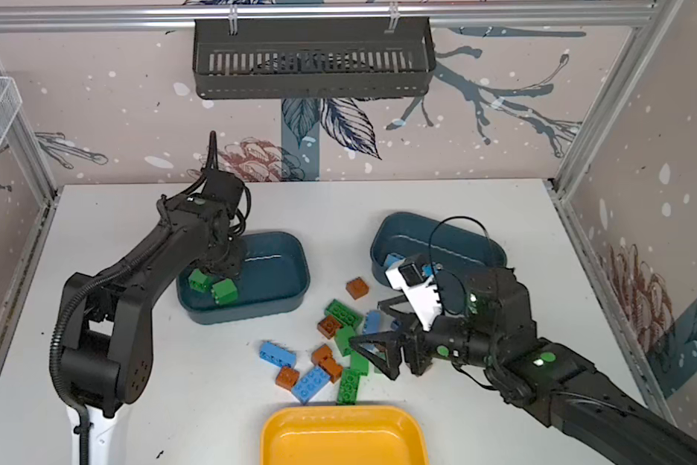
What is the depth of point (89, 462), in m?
0.600
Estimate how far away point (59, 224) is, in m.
1.213
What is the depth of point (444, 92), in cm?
110.2
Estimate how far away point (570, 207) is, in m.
1.274
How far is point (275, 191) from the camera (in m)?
1.269
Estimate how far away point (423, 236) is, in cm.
113.7
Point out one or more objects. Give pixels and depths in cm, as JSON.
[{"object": "yellow plastic tray", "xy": [322, 464], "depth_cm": 84.5}, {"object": "black hanging wire basket", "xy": [243, 58], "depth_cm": 110.1}]
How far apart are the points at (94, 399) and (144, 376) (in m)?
0.057
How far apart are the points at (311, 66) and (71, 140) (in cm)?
55.4
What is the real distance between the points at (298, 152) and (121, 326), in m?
0.764
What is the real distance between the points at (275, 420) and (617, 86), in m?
0.911
